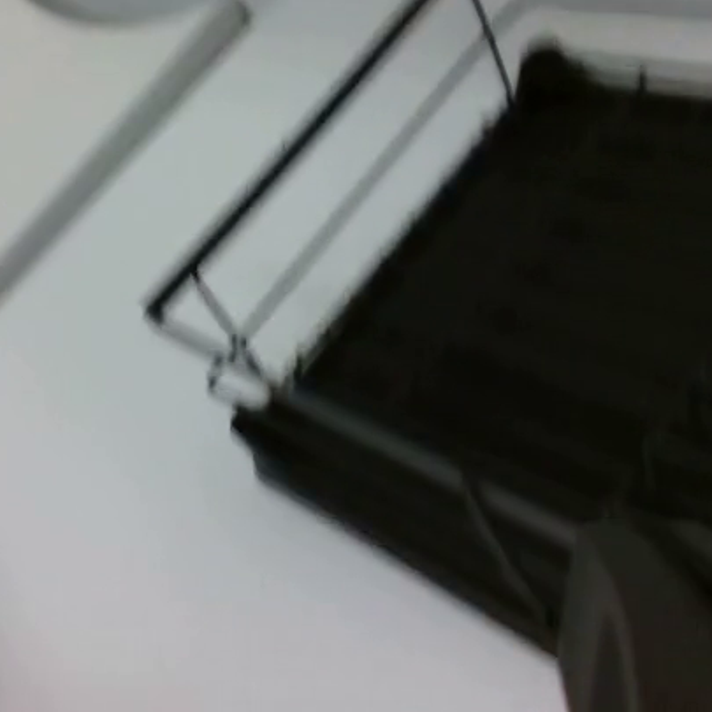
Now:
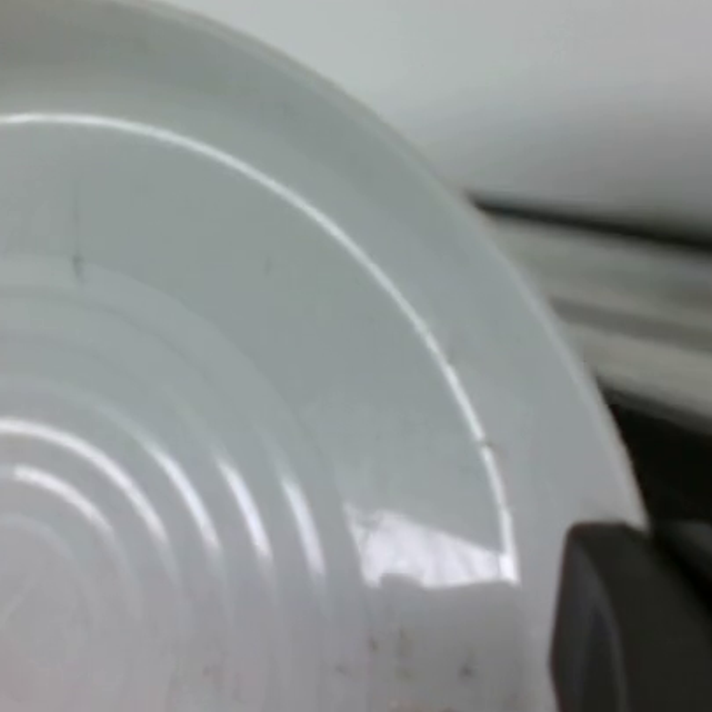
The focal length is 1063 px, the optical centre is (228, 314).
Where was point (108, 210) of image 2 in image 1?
out of view
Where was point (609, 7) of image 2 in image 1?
out of view
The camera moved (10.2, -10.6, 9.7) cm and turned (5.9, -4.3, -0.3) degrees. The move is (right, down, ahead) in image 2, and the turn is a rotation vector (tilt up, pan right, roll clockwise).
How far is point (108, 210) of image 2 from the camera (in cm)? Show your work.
Match in image 1: out of view, so can't triangulate
Depth by eye ≈ 17.3 cm
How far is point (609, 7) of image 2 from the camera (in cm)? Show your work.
Match in image 1: out of view, so can't triangulate
Depth by eye ≈ 43.0 cm
